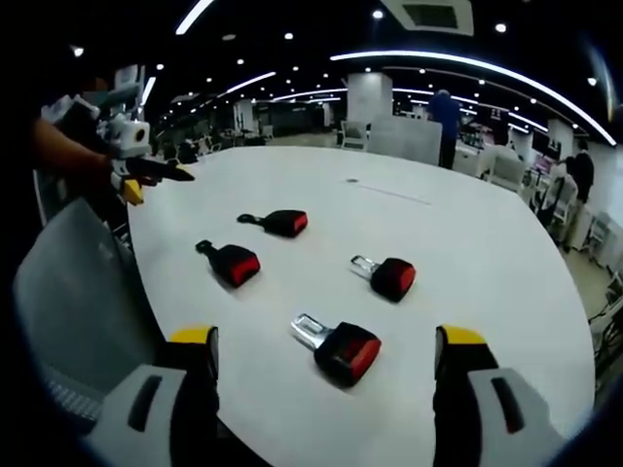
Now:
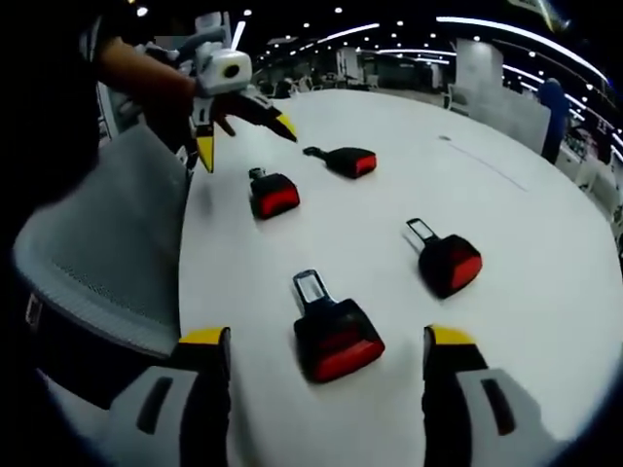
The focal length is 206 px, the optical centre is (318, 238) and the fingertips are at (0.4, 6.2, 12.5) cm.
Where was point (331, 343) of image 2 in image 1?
[347, 353]
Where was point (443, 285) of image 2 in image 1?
[394, 293]
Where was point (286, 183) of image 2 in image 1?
[245, 253]
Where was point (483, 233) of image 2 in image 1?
[410, 249]
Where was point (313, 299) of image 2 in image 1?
[317, 332]
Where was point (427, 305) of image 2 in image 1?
[388, 309]
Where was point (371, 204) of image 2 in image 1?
[316, 254]
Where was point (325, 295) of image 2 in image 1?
[322, 327]
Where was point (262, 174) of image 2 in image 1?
[213, 247]
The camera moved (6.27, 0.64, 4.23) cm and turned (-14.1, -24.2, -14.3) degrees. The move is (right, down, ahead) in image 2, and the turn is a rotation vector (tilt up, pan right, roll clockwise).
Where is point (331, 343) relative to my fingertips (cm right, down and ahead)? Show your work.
In image 1: (347, 353)
Lens distortion: noticeable, but triangulation still works here
With the camera's turn undone = (347, 353) rotated by (14.1, 24.2, 14.3) degrees = (412, 318)
Parallax in x = 412 - 331 = 81 px
Pixels from centre = 412 - 318 = 94 px
Depth = (focal length * move right - pixels from centre * move ahead) / parallax = (206 * 6.27 - 94 * 4.23) / 81 = (1291.62 - 397.62) / 81 = 894 / 81 = 11.0 cm
Right of the camera ≈ 0.8 cm
Down from the camera ≈ 6.2 cm
From the fingertips = (right, down, depth) - fingertips = (0.8, 6.2, 11.0) - (0.4, 6.2, 12.5) = (0.4, 0.0, -1.5) cm
Is that point where the fingertips would close? yes
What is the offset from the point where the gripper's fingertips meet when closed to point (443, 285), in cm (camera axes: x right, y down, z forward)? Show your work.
In image 1: (394, 293)
Lens distortion: too large to triangulate
Depth by eye ≈ 13.8 cm
Right of the camera ≈ 9.8 cm
Down from the camera ≈ 3.7 cm
From the fingertips = (right, down, depth) - fingertips = (9.8, 3.7, 13.8) - (0.4, 6.2, 12.5) = (9.4, -2.5, 1.3) cm
Is that point where the fingertips would close? no
